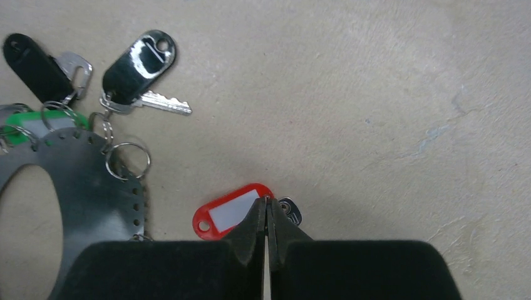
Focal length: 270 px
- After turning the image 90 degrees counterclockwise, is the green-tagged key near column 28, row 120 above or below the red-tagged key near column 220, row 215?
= below
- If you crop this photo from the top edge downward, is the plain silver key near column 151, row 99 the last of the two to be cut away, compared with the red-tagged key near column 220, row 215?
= no
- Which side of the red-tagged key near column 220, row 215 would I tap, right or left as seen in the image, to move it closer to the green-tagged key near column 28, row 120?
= right
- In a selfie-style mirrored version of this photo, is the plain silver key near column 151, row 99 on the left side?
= no
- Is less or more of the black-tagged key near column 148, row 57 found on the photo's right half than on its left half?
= less
